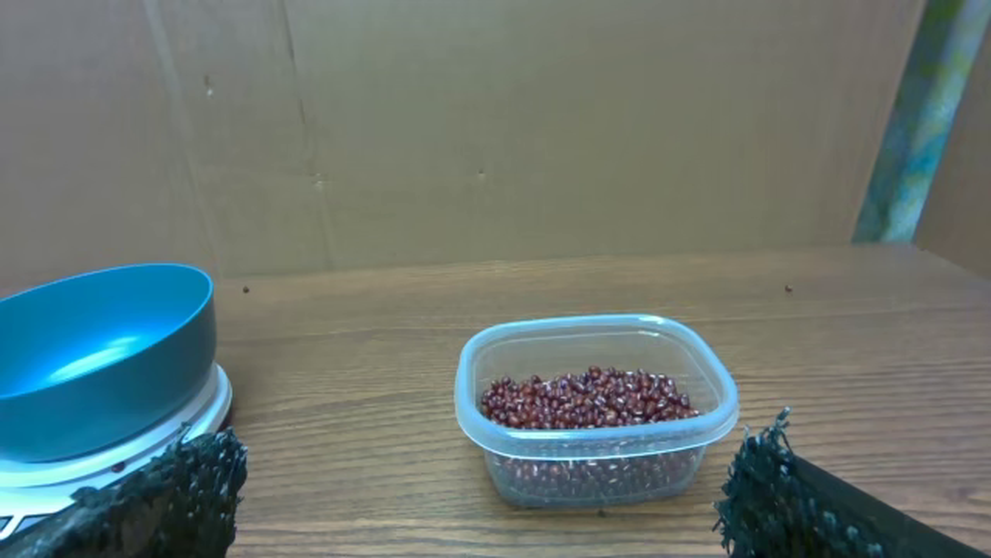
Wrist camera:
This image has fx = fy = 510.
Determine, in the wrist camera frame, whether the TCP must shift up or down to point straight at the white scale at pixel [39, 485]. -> Down.
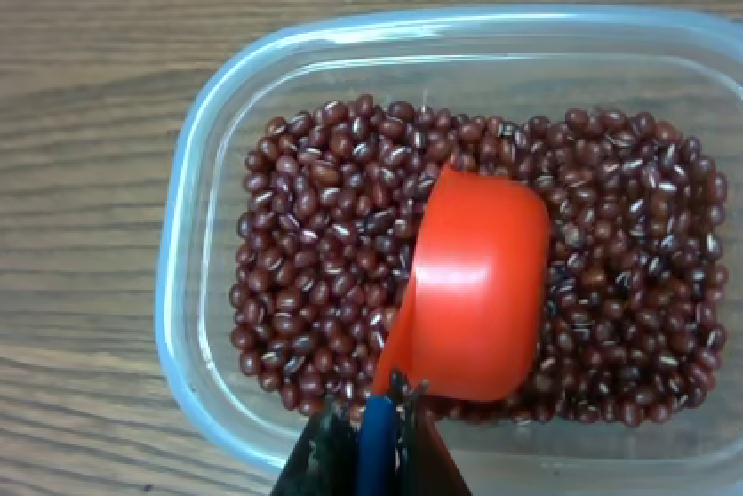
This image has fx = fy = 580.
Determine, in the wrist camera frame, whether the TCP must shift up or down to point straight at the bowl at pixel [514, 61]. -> Up.
